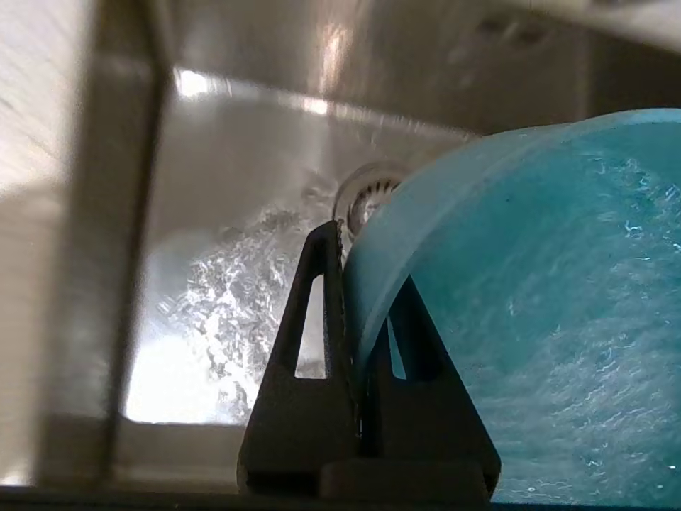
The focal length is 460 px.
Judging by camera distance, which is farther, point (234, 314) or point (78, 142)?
point (234, 314)

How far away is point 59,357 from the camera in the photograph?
205 millimetres

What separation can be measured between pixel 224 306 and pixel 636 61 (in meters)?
0.367

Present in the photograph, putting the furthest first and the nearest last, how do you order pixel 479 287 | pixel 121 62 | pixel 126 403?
1. pixel 126 403
2. pixel 121 62
3. pixel 479 287

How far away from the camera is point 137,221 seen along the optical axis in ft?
1.233

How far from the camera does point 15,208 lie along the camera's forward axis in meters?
0.187

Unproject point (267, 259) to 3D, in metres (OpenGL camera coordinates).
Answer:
(-0.068, -0.004, -0.423)

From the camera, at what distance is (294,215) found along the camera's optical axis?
43.2 centimetres

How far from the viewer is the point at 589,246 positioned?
150 mm

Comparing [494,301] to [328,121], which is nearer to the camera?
[494,301]

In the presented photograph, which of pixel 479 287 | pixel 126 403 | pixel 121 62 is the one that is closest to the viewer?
pixel 479 287

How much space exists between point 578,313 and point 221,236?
313 millimetres

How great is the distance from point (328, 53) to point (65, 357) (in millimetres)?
284

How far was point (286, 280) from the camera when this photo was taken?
0.431 meters

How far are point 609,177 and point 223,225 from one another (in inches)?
12.93

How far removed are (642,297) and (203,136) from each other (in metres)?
0.351

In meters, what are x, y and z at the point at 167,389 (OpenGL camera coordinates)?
(-0.151, -0.117, -0.389)

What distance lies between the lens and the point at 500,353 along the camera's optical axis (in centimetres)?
15.9

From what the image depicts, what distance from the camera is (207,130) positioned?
405 millimetres

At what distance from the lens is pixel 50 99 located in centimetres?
19.1

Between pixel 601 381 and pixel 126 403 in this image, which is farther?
pixel 126 403

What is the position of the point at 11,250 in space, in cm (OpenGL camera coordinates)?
(-14.2, 0.2, -18.6)
